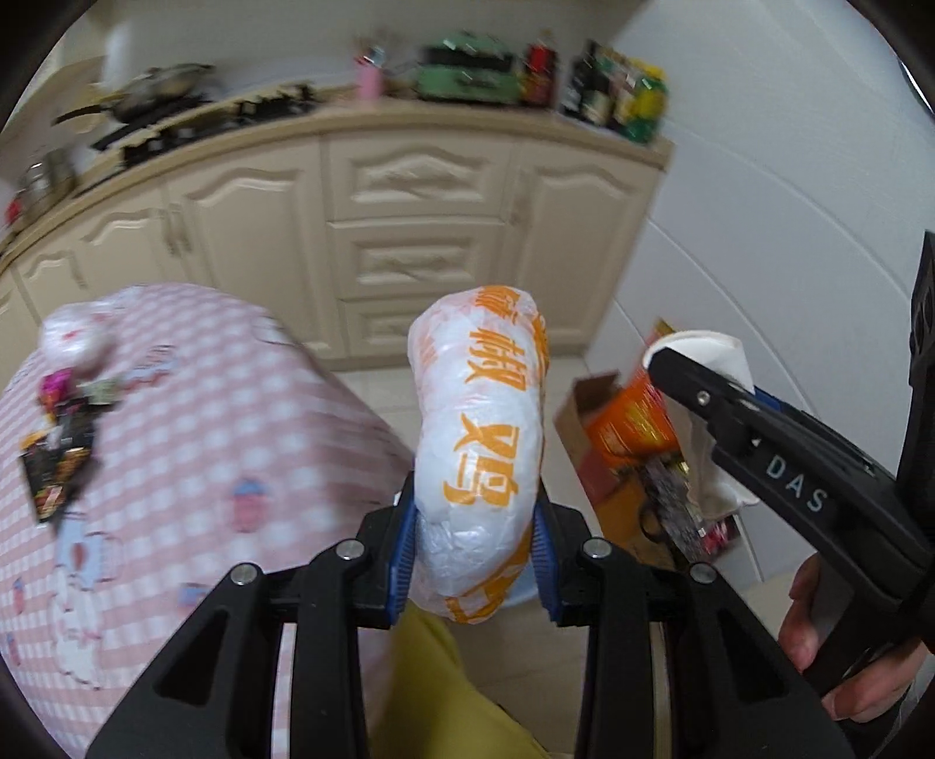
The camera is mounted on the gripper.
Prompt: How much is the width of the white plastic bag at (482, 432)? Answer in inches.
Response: 1.5 in

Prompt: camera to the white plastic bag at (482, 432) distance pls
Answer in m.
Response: 0.098 m

